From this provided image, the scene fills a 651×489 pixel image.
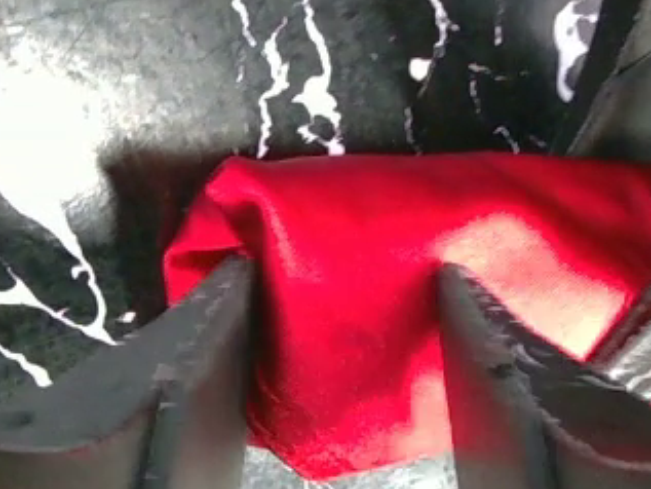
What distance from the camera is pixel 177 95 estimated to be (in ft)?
0.546

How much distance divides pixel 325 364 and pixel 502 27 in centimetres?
11.3

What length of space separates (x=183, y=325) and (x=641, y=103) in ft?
0.430

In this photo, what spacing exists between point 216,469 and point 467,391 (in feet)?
0.126

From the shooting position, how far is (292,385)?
0.146 m

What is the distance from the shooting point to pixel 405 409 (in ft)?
0.511

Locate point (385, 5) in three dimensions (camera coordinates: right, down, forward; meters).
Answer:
(0.014, -0.058, 0.190)

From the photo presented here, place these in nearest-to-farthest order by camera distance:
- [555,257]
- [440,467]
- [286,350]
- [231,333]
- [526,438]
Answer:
1. [526,438]
2. [231,333]
3. [286,350]
4. [555,257]
5. [440,467]

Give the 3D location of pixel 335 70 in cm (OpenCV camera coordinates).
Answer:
(0.2, -4.1, 18.5)

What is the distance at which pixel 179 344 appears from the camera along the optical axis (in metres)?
0.103

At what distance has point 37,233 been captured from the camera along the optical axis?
15.6cm

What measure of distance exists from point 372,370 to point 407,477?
76mm

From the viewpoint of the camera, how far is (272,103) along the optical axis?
7.02 inches

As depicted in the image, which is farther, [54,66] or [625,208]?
[625,208]

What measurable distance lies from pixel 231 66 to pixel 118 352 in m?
0.089

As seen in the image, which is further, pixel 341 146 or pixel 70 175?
pixel 341 146

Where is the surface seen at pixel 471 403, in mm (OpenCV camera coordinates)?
(21, 23, 118)

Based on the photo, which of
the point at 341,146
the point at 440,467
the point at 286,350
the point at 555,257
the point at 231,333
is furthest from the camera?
the point at 440,467

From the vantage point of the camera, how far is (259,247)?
14.4 centimetres

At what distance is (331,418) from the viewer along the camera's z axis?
0.150m

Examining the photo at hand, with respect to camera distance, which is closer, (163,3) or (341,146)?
(163,3)

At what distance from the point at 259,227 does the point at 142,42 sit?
0.048 meters

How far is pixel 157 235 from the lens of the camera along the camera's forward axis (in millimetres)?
169
